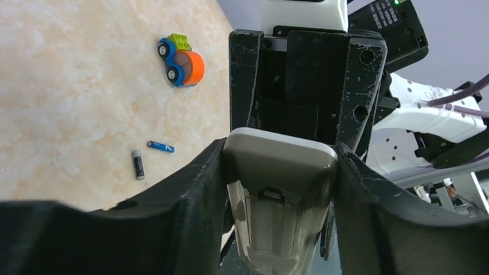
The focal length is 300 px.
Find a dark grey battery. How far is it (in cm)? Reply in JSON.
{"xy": [136, 153], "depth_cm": 43.5}
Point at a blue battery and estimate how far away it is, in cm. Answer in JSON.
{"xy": [156, 145], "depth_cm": 46.8}
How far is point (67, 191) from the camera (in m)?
0.345
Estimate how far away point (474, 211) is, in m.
0.999
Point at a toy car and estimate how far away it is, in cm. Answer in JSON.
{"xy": [183, 61], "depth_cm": 54.3}
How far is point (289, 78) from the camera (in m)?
0.200
